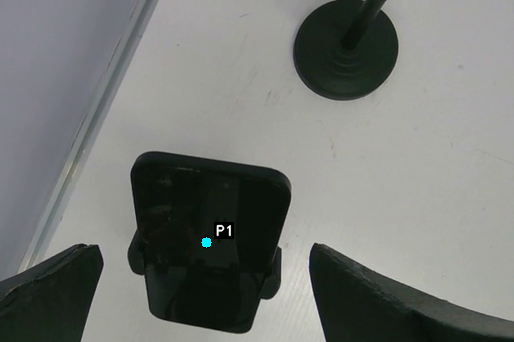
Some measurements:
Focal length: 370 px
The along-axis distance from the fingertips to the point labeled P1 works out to 2.5 centimetres.
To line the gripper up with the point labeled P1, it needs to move 0.2 centimetres right.
